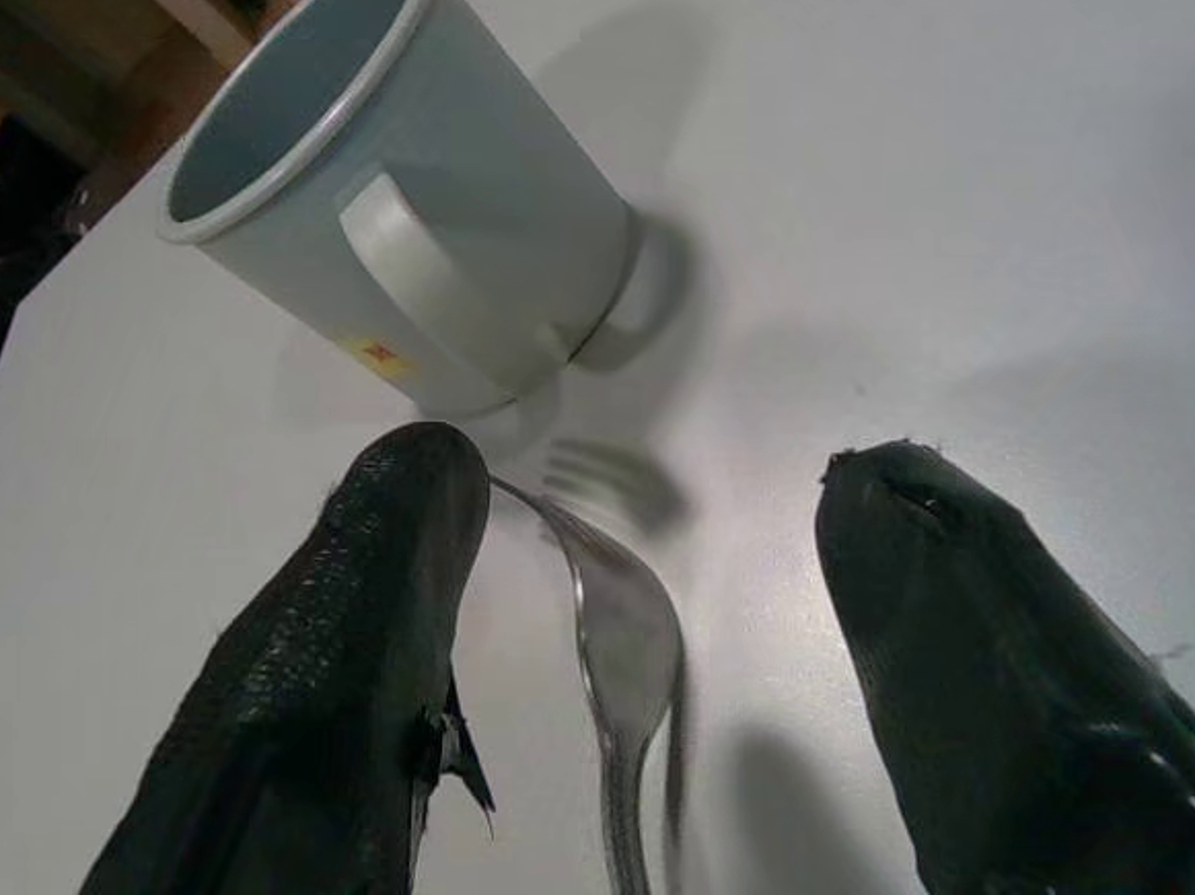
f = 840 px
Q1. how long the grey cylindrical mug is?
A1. 118 mm.

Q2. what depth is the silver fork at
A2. 151 mm.

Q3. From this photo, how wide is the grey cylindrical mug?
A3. 76 mm.

